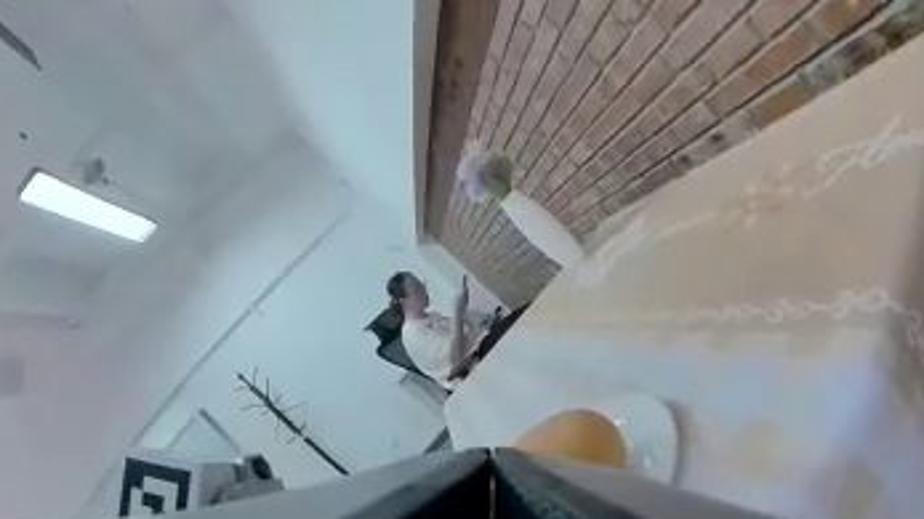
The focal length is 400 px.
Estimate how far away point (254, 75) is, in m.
2.761
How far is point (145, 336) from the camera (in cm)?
312.5
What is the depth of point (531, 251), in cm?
205.0
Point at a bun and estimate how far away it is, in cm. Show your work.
Location: (571, 437)
Endpoints: (529, 430), (625, 442)
Apparent size = √((625 − 529)² + (442 − 430)²) = 97 px
Actual size ≈ 5.9 cm
Depth = focal length × actual size / apparent size = 400 × 5.9 / 97 = 24.3 cm
